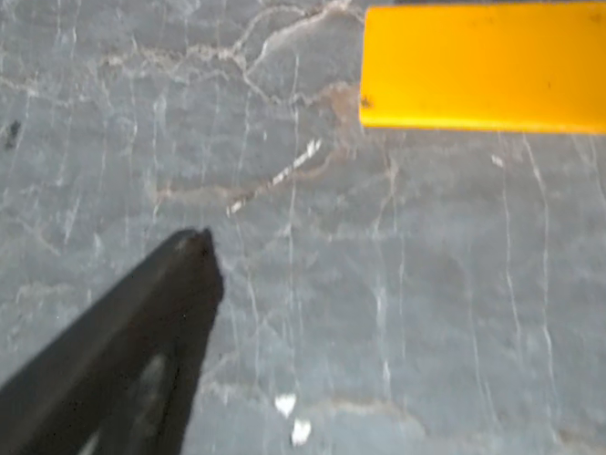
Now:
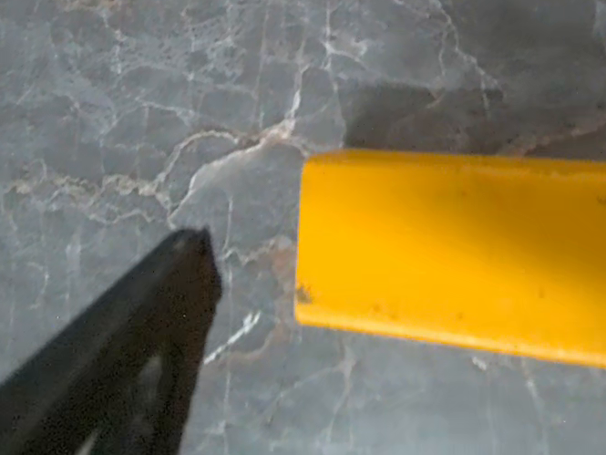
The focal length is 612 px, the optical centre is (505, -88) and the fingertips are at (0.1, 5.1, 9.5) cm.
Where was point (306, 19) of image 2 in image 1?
out of view
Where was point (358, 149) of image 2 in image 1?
[407, 4]
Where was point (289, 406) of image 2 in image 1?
[345, 207]
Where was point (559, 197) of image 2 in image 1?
[562, 17]
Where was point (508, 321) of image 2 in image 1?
[525, 107]
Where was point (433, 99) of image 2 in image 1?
out of view
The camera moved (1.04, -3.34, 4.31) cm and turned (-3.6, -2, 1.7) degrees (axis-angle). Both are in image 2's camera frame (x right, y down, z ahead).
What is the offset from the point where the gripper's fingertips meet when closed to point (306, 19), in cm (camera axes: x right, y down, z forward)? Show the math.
Match in image 1: out of view, so can't triangulate
Estimated depth ≈ 15.0 cm
Right of the camera ≈ -4.9 cm
Down from the camera ≈ 2.4 cm
From the fingertips = (right, down, depth) - fingertips = (-4.9, 2.4, 15.0) - (0.1, 5.1, 9.5) = (-5.0, -2.7, 5.5) cm
Would closing now pinch that exact spot? no
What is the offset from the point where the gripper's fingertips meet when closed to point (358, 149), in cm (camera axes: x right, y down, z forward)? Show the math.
Match in image 1: (407, 4)
Lens distortion: small
Without the rotation = (407, 4) rotated by (3.6, 2, -1.7) degrees = (432, -33)
Disparity in y = -33 - 149 = -182 px
Pixels from centre = -33 - (-88) = 55 px
Depth = (focal length × move down - pixels from centre × move ahead) / disparity = (612 × (-3.34) - 55 × 4.31) / (-182) = (-2044.08 - 237.05) / (-182) = -2281.13 / (-182) = 12.5 cm
Right of the camera ≈ -3.0 cm
Down from the camera ≈ 4.5 cm
From the fingertips = (right, down, depth) - fingertips = (-3.0, 4.5, 12.5) - (0.1, 5.1, 9.5) = (-3.1, -0.6, 3.0) cm
Would closing now pinch that exact spot? no
